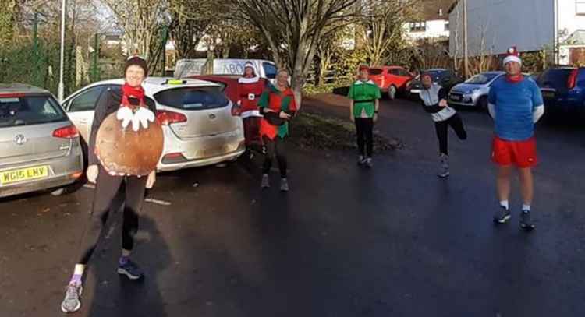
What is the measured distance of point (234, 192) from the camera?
8.03 m

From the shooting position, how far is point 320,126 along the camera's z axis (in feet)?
44.7

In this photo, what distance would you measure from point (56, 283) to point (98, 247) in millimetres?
938

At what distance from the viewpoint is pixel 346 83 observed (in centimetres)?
3388

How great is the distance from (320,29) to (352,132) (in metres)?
2.34

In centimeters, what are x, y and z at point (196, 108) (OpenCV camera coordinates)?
(-136, -70, 838)

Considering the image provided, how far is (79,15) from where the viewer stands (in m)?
29.1

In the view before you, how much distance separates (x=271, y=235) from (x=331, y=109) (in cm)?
1629

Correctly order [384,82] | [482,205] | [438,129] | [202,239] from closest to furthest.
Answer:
1. [202,239]
2. [482,205]
3. [438,129]
4. [384,82]

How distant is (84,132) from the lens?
9.02m

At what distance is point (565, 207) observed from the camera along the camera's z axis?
7.19 meters

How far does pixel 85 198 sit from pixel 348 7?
305 inches

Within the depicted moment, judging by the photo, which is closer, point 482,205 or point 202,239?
point 202,239

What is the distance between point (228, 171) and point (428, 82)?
347 centimetres

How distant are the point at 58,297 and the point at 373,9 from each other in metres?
11.3

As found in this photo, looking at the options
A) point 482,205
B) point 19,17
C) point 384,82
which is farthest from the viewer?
point 384,82

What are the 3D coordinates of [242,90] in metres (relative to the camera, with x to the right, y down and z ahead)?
(-0.86, -1.16, 10.17)

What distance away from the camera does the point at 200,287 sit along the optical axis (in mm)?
4586

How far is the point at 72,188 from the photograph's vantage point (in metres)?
8.26

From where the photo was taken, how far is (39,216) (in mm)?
6785

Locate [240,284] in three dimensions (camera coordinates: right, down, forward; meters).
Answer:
(-0.40, 0.98, 4.62)

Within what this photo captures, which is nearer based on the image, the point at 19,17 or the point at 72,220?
the point at 72,220

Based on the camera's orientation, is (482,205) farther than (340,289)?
Yes
